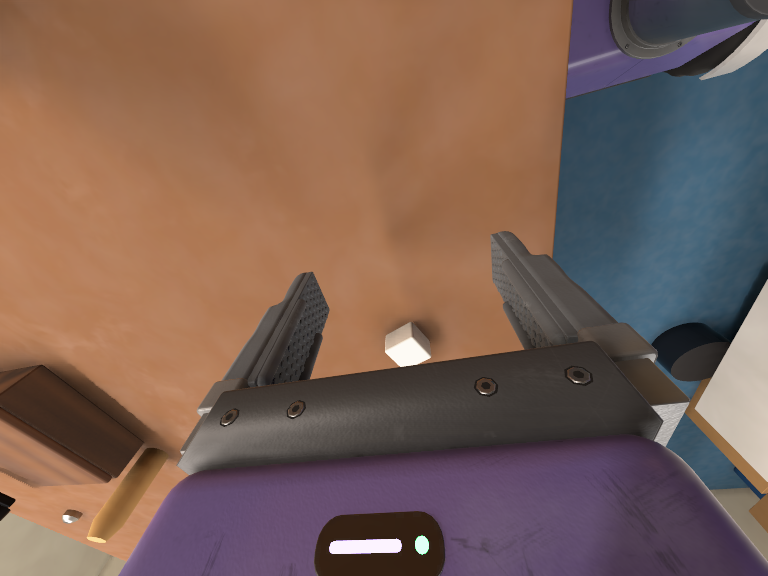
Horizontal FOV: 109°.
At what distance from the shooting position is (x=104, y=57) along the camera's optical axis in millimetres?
153

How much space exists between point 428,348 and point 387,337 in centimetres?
3.8

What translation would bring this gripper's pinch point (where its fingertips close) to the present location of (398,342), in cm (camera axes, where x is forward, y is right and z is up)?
(8.1, 0.2, -5.3)

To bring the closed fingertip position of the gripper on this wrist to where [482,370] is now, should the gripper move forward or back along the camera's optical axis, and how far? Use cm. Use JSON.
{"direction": "back", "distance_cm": 9.2}

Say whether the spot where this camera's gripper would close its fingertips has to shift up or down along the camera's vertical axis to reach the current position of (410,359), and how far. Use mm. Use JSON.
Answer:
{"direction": "down", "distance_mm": 69}

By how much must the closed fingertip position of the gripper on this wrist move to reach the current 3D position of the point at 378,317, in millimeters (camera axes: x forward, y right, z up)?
(92, -15, -33)

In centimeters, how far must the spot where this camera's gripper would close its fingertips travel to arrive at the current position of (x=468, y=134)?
9.5

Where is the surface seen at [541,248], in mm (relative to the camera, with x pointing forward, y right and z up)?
(204, 116, 29)

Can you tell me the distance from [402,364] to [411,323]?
0.037m

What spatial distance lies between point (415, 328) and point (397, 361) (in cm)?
3.3

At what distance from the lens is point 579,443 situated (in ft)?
0.149

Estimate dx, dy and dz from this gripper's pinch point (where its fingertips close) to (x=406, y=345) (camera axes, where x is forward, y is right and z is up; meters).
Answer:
(0.079, 0.009, -0.055)

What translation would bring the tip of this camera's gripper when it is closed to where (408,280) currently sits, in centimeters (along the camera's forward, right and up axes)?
(7.0, 1.0, -0.1)

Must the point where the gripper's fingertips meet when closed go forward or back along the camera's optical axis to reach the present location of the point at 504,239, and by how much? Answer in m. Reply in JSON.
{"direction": "back", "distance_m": 0.025}

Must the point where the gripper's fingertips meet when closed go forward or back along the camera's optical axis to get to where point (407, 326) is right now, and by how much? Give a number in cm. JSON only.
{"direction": "forward", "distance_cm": 8.9}

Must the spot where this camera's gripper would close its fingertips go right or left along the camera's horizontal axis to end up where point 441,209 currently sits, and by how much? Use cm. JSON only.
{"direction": "right", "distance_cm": 3.0}

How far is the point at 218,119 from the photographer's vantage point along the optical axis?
0.167 meters

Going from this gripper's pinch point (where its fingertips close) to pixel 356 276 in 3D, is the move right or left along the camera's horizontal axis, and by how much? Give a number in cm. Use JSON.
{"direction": "left", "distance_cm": 3.2}

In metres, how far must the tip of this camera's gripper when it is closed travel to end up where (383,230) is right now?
0.060

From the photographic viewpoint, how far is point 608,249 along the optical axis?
112.0cm
